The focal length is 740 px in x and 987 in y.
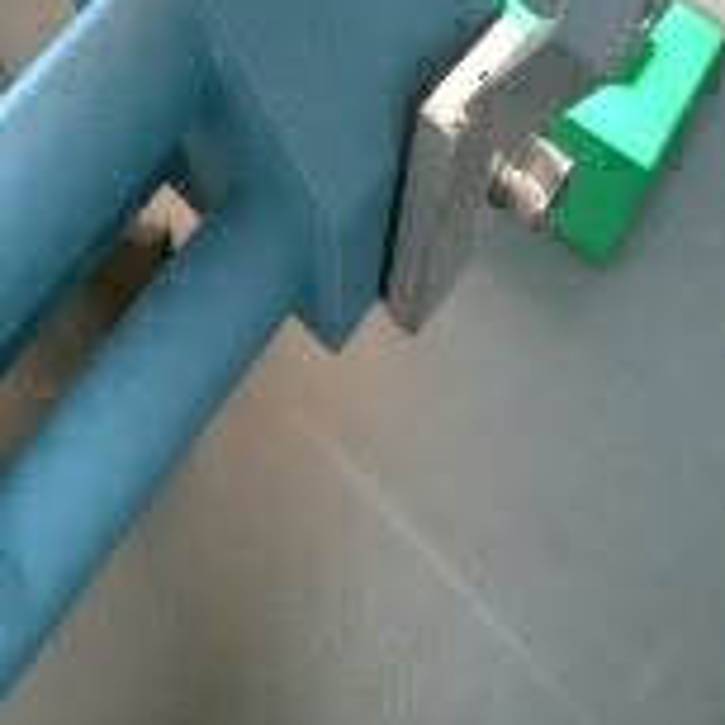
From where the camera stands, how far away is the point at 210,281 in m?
0.12

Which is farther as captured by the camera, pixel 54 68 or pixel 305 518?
pixel 305 518

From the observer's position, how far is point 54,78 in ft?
0.33

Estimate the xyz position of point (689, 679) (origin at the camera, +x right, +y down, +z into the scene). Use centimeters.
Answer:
(11.1, 8.2, 28.1)

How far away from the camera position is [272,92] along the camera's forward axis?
11.2cm

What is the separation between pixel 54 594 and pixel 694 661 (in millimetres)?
244

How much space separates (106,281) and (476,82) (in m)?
0.22

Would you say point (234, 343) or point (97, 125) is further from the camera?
point (234, 343)

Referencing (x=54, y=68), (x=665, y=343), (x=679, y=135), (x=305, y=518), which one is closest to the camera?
(x=54, y=68)

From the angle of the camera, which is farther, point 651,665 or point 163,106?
point 651,665

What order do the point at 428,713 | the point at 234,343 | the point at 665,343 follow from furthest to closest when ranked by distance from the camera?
1. the point at 665,343
2. the point at 428,713
3. the point at 234,343

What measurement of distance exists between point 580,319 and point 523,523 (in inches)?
3.26

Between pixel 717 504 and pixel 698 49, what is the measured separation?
0.15 meters

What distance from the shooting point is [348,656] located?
269 mm

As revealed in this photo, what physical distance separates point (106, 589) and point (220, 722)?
2.18 inches

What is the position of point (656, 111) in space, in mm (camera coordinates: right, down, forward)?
(124, -81, 331)

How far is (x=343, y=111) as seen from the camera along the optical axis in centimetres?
11.9

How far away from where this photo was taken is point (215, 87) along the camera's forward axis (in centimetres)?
11.8

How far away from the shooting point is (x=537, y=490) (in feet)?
1.00

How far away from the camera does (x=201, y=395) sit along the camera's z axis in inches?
4.74

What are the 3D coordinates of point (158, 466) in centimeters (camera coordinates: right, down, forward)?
(-3.3, 1.3, 11.8)

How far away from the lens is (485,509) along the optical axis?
0.30 metres

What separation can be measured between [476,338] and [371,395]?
0.05 meters
